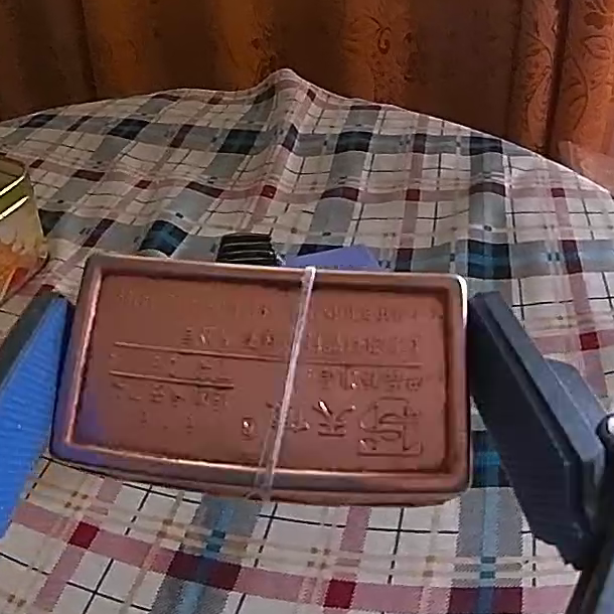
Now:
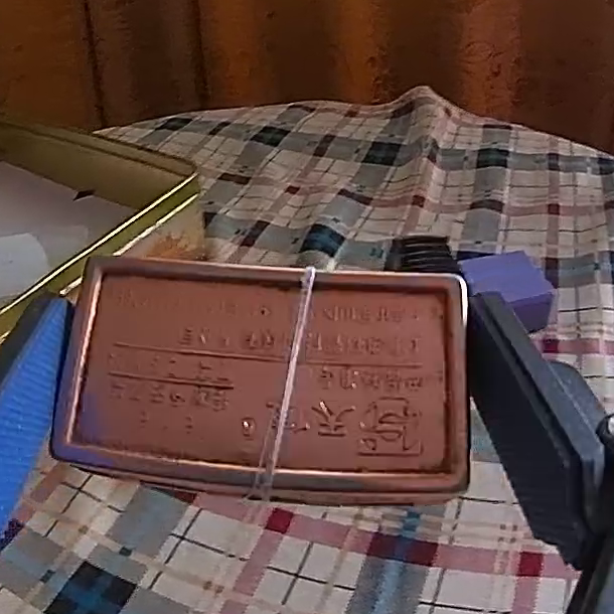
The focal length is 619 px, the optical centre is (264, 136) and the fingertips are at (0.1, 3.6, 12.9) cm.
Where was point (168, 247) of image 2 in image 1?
[0, 251]
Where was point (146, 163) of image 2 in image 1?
out of view
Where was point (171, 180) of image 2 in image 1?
[1, 183]
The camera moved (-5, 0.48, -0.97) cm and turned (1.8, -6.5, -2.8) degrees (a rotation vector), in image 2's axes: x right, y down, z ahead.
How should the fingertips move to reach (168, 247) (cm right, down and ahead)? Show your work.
In image 1: (0, 251)
Lens distortion: too large to triangulate
Depth ≈ 28.4 cm
Right of the camera = (x − centre x) × depth ÷ focal length = (168 − 264) × 28.4 ÷ 619 = -4.4 cm
Down from the camera = (y − centre y) × depth ÷ focal length = (247 − 136) × 28.4 ÷ 619 = 5.1 cm
Offset = (right, down, depth) − fingertips = (-4.4, 5.1, 28.4) − (0.1, 3.6, 12.9) = (-4.5, 1.5, 15.5) cm
Between the fingers? no
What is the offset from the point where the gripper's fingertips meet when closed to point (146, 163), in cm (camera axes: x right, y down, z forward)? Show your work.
In image 1: out of view, so can't triangulate
Depth ≈ 32.9 cm
Right of the camera = (x − centre x) × depth ÷ focal length = (146 − 264) × 32.9 ÷ 619 = -6.3 cm
Down from the camera = (y − centre y) × depth ÷ focal length = (163 − 136) × 32.9 ÷ 619 = 1.4 cm
Offset = (right, down, depth) − fingertips = (-6.3, 1.4, 32.9) − (0.1, 3.6, 12.9) = (-6.4, -2.2, 20.0) cm
Between the fingers? no
